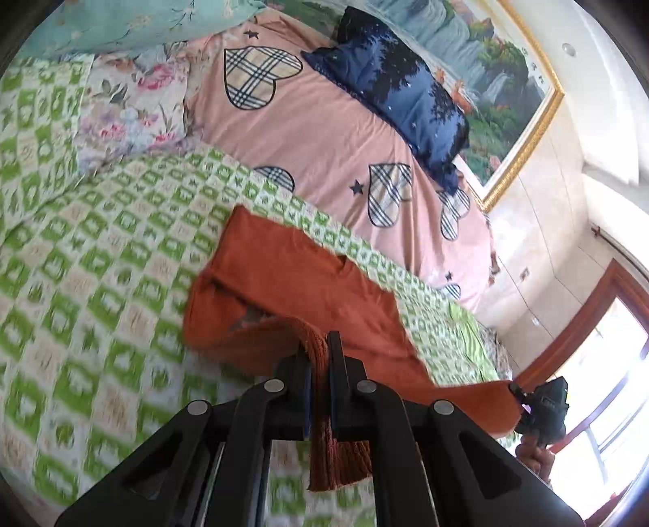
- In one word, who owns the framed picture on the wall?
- Unknown; the photo can't show who owns it.
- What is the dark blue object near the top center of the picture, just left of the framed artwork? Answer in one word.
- Pillow
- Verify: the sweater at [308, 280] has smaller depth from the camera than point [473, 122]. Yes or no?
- yes
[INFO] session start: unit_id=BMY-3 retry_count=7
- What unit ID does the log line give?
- The unit ID is BMY-3.
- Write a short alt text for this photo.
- A gripper holds a rust-colored garment above a bed with a green and white patterned sheet.
